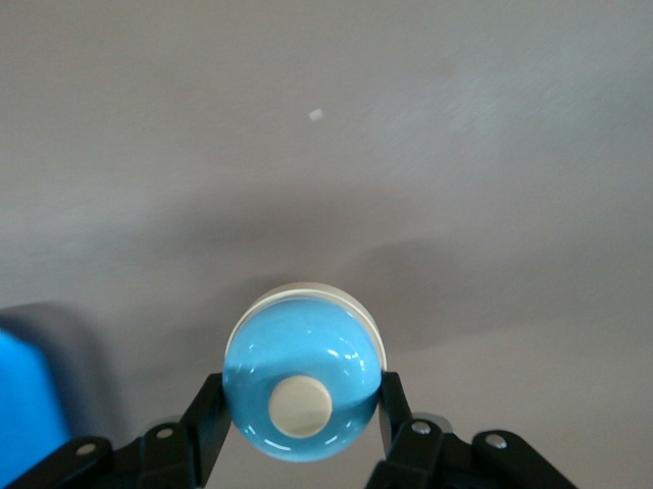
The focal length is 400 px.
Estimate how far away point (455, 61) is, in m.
0.20
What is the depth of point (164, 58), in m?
0.21
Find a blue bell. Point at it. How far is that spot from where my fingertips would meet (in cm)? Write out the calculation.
Where the fingertips would meet: at (302, 389), depth ≈ 16.4 cm
Blue bell: at (303, 393), depth ≈ 12.3 cm
Forward = object depth - fingertip depth = 12.3 - 16.4 = -4.1 cm
Right of the fingertips ≈ 0.3 cm
Down from the fingertips ≈ -1.4 cm
Total distance = sqrt(forward^2 + right^2 + down^2) = sqrt((-4.1)^2 + 0.3^2 + (-1.4)^2) = 4.3 cm
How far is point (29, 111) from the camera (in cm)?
21.9
